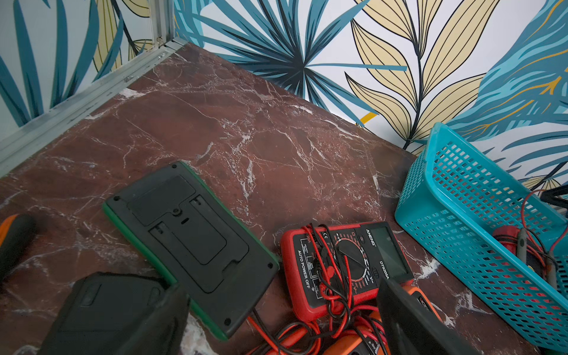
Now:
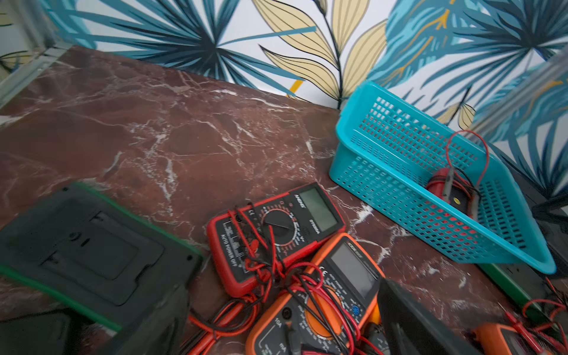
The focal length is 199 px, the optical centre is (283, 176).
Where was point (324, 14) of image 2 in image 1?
[419, 57]
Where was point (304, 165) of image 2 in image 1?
[370, 199]
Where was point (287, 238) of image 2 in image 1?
[358, 274]
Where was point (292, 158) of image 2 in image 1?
[358, 188]
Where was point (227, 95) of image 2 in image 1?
[304, 112]
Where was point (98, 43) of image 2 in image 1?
[205, 44]
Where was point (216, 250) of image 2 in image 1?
[291, 264]
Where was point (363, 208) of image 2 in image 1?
[427, 263]
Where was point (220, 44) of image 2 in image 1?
[309, 65]
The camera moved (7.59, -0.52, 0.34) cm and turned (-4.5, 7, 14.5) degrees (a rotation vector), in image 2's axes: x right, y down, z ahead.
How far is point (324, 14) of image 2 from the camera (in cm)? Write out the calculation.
Match in image 1: (419, 57)
Lens distortion: small, but non-square pixels can throw off triangulation
Estimated depth ≈ 42.0 cm
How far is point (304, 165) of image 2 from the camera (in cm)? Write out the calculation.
Match in image 1: (370, 199)
Lens distortion: small
Corrected for the turn = (370, 199) rotated by (4.5, -7, -14.5) degrees = (343, 164)
Disparity in x = 343 − 304 = 39 px
Pixels from centre = 343 − 283 = 60 px
Depth = (focal length × move right − pixels from centre × move ahead) ÷ disparity = (199 × 7.59 − 60 × 0.34) ÷ 39 = (1510.41 − 20.4) ÷ 39 = 1490.01 ÷ 39 = 38.2 cm
